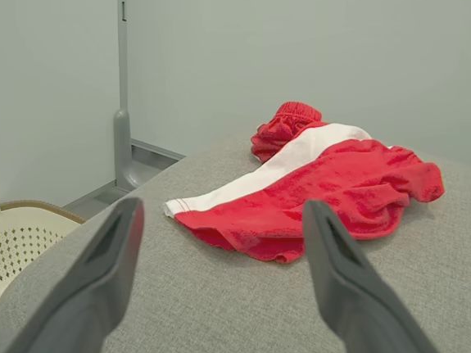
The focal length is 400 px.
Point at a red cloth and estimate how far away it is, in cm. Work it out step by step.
Location: (299, 116)
Opposite edges: (251, 147), (313, 108)
Size in pixels = √((313 - 251)² + (147 - 108)²) = 73 px
Actual size ≈ 7.3 cm
Depth = focal length · actual size / size in pixels = 400 · 7.3 / 73 = 40.0 cm
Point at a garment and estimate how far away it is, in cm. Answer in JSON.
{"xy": [332, 165], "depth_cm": 33.9}
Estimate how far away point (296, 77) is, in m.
0.867
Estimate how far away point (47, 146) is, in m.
0.710
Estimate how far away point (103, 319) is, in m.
0.078
